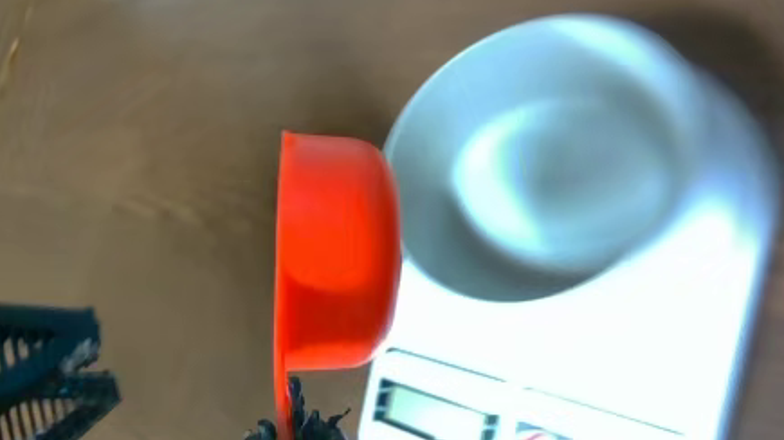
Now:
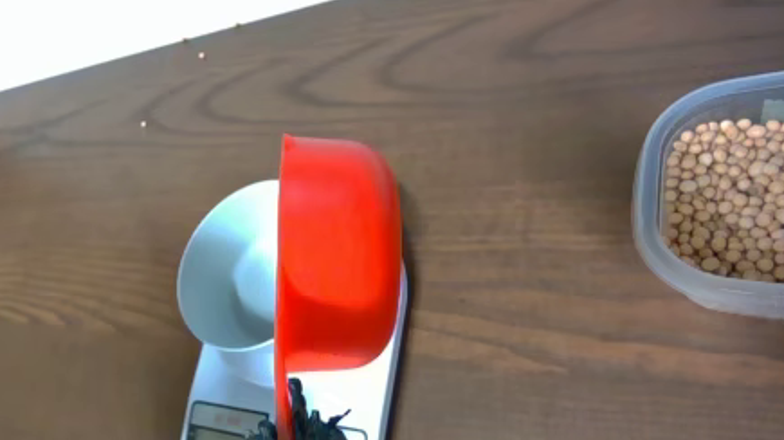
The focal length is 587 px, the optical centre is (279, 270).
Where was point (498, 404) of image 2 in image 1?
out of view
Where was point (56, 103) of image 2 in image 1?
out of view
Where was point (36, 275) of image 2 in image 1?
[167, 158]
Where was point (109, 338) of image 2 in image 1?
[260, 243]
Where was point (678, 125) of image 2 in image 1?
out of view
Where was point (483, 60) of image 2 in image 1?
out of view
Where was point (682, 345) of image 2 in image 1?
out of view
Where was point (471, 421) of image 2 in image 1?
out of view
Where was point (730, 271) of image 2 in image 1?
out of view
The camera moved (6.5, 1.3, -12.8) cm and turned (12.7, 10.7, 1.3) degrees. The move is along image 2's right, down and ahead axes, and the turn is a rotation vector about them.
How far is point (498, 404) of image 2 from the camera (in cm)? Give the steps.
Same point in image 1: out of view, so can't triangulate
Estimated depth ≈ 34.7 cm
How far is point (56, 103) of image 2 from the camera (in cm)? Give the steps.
Same point in image 1: out of view, so can't triangulate
Estimated depth ≈ 76.7 cm
